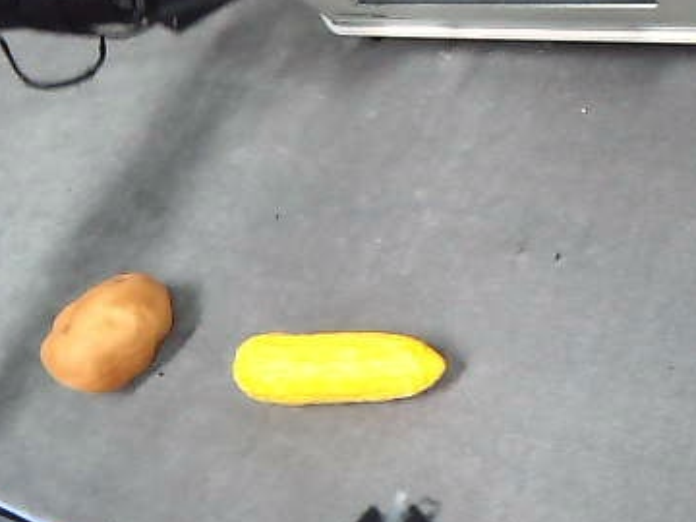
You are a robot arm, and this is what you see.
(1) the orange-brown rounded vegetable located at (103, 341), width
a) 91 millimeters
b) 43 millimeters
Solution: a
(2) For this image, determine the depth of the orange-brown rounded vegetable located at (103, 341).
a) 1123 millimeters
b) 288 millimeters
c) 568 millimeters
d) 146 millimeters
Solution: c
